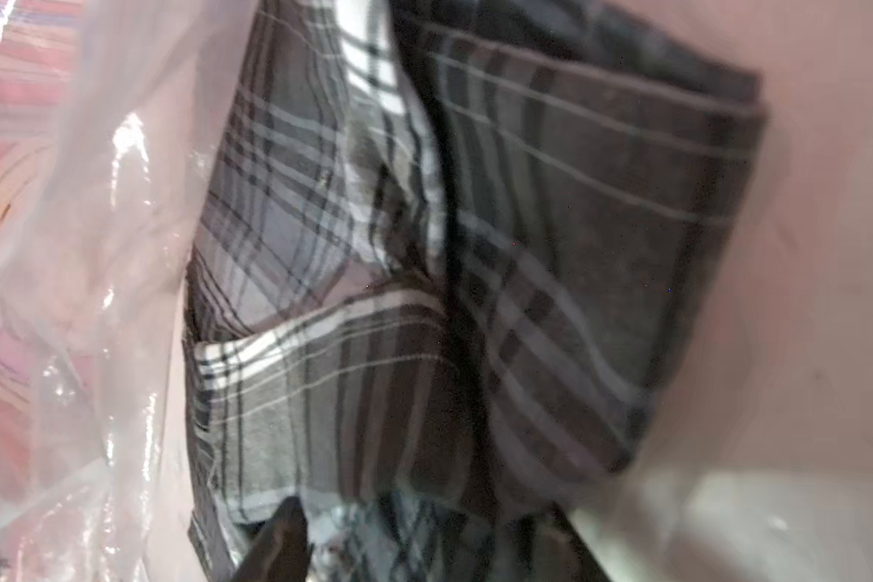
Input: you need to point at the shirt at (493,258) - up or down in your camera picture?
Output: up
Input: Which direction, left or right, aligns the end effector with the shirt at (493,258)?
Output: right
Input: How far does the shirt at (493,258) lie from the point of view of this shot? I need it in inches. Round it.
Output: ~4 inches
